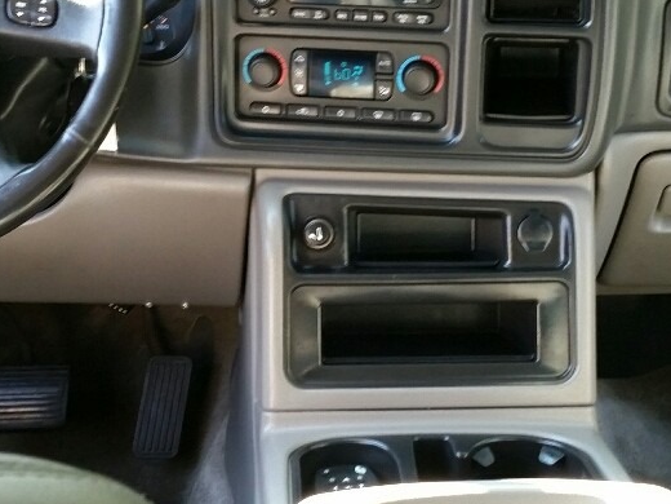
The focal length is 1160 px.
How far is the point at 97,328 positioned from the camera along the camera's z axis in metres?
2.24

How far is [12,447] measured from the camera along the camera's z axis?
85.3 inches

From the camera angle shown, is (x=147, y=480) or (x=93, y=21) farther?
(x=147, y=480)

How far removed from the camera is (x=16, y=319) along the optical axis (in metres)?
2.22

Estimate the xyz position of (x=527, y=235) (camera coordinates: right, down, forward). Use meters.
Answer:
(0.27, -0.02, 1.65)

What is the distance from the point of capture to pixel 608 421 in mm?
2270

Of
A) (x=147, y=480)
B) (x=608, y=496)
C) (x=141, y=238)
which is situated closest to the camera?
(x=608, y=496)

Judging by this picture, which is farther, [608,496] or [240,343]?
[240,343]

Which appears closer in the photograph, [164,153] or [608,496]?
[608,496]

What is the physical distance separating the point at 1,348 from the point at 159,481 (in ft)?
1.32

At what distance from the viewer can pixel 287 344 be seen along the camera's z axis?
5.29 ft

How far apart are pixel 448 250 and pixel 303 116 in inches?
11.8

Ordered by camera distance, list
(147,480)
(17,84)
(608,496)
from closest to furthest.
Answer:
1. (608,496)
2. (17,84)
3. (147,480)

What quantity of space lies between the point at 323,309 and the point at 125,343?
2.39 feet

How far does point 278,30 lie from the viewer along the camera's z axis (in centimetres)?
152

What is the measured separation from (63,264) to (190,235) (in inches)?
8.2

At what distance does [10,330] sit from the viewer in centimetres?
222

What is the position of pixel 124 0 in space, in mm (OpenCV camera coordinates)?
(-222, -264, 1202)

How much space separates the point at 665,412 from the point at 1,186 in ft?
5.01

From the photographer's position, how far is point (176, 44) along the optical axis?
5.05 ft

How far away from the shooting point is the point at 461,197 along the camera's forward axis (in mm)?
1627

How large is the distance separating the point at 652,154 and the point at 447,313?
38 cm

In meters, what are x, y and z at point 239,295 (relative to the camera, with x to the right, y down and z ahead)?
(-0.15, 0.07, 1.84)
